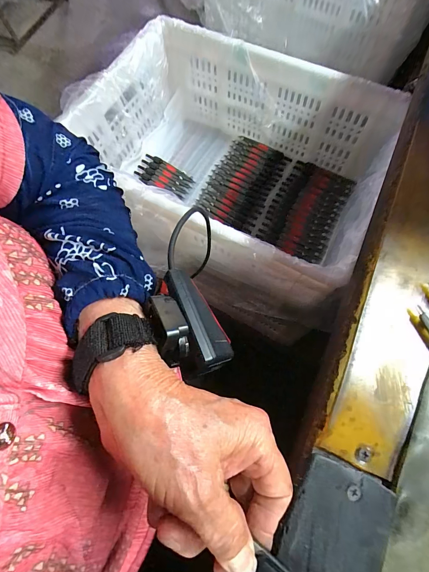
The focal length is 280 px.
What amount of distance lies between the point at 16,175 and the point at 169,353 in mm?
157

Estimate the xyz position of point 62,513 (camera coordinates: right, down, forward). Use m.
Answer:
(-0.085, 0.128, 0.162)

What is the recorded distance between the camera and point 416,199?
229 mm

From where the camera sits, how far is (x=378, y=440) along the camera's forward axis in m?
0.172

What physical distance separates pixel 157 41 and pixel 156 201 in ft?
1.101

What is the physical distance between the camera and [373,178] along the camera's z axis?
39.9 centimetres

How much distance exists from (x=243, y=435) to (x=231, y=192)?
1.696 feet

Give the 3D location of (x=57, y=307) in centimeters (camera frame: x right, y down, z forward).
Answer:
(-9.5, 1.3, 17.4)

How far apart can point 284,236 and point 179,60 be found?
38.9 centimetres

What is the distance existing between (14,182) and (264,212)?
17.91 inches

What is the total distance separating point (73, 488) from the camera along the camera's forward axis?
0.596 ft

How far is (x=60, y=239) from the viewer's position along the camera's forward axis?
192 millimetres

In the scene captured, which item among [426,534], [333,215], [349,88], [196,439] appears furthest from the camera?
[333,215]

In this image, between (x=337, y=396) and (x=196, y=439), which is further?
(x=337, y=396)

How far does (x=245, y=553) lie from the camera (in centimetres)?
14.1

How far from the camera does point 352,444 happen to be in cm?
17.3

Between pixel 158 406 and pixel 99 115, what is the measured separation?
505mm

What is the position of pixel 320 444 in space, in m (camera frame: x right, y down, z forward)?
(0.065, 0.097, 0.174)

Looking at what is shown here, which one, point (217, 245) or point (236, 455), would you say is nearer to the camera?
point (236, 455)

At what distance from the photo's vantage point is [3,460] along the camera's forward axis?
0.456 feet

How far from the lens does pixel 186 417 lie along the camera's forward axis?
13.7 cm

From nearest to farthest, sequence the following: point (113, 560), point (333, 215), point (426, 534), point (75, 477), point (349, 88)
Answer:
1. point (426, 534)
2. point (75, 477)
3. point (113, 560)
4. point (349, 88)
5. point (333, 215)

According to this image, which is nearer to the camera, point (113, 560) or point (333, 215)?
point (113, 560)
